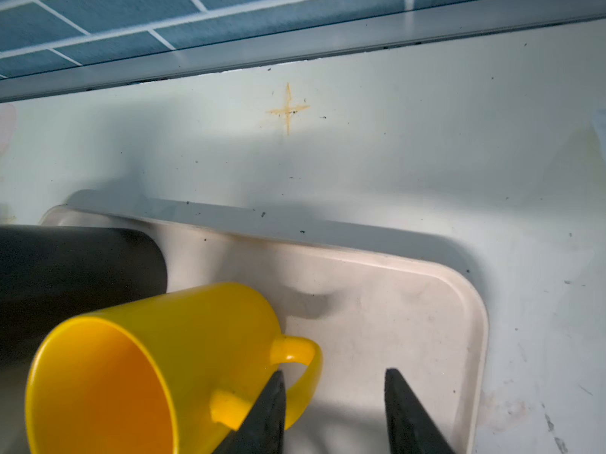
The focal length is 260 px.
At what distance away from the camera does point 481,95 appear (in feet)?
0.504

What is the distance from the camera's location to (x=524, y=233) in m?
0.141

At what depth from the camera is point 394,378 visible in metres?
0.082

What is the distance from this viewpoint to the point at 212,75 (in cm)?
22.6

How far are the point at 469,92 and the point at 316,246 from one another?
138mm

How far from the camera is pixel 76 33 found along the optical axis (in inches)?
10.66

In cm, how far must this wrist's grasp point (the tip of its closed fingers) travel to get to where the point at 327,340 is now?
8.7

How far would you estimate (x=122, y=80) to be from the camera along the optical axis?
274mm

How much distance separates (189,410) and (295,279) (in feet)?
0.323

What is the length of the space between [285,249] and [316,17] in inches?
6.83

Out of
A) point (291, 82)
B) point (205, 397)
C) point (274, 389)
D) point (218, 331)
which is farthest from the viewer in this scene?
point (291, 82)

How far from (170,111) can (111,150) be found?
0.071m

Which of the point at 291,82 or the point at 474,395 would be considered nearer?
the point at 474,395

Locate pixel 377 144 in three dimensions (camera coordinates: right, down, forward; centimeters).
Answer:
(5.3, -5.3, 17.5)

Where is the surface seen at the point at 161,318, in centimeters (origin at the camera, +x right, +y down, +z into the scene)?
(-6.0, 3.8, 11.7)

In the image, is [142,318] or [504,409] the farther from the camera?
[504,409]

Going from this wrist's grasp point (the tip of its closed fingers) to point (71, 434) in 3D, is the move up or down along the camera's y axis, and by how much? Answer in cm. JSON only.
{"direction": "down", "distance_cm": 3.4}

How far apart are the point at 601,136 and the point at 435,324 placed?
5.52 inches

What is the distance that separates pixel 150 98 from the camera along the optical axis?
0.247 m

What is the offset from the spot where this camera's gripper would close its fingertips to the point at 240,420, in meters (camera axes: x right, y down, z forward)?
(-0.035, 0.019, 0.012)

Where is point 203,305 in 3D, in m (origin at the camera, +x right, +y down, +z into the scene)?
(-0.051, 0.039, 0.140)

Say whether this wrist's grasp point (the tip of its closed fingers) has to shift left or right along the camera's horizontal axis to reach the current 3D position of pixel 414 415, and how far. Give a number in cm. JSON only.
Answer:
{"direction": "right", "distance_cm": 2.1}

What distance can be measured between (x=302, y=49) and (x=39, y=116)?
28.0cm

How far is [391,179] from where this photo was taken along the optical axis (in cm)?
17.0

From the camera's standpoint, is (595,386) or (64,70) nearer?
(595,386)

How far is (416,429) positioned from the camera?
61mm

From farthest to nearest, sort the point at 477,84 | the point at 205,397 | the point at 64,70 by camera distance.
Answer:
1. the point at 64,70
2. the point at 477,84
3. the point at 205,397
